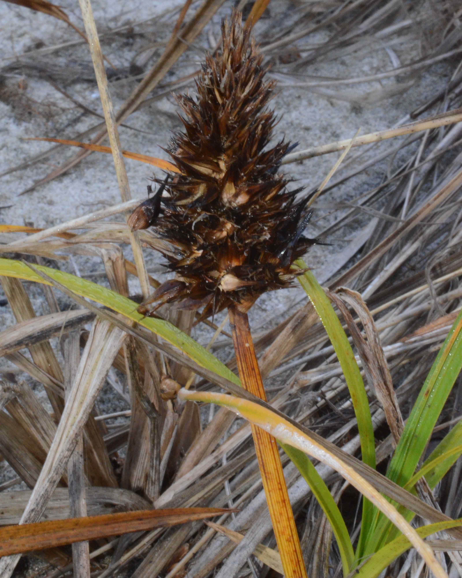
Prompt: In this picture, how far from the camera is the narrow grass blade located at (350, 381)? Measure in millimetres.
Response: 144mm

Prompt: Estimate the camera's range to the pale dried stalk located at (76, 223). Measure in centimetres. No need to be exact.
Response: 16cm

